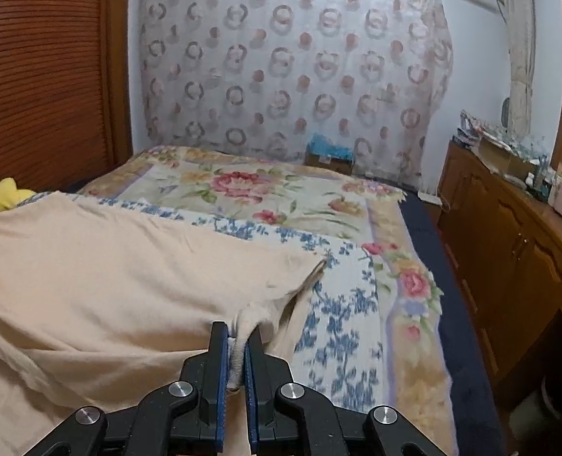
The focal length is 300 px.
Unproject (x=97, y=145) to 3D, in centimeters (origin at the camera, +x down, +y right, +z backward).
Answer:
(-42.3, -86.3, -122.6)

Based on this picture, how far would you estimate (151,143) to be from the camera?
228.9 cm

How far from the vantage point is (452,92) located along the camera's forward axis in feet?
5.810

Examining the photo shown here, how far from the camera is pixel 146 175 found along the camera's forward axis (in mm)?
1239

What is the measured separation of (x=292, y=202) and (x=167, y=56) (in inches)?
65.07

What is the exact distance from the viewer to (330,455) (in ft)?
0.167

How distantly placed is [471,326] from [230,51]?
2112 mm

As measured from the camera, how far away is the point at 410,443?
53 mm

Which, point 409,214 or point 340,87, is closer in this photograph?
point 409,214

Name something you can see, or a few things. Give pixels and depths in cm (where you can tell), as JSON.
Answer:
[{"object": "bed", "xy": [290, 183], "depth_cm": 136.2}, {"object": "beige garment", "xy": [104, 281]}]

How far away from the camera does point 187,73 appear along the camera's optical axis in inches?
77.75

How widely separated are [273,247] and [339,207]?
2.744 feet

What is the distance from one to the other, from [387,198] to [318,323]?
3.859 feet

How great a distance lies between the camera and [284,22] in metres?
1.733

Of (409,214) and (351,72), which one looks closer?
(409,214)

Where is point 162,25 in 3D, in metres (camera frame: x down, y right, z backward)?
(-1.568, -0.808, -1.783)

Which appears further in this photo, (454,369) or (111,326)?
(454,369)

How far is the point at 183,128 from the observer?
2196 millimetres
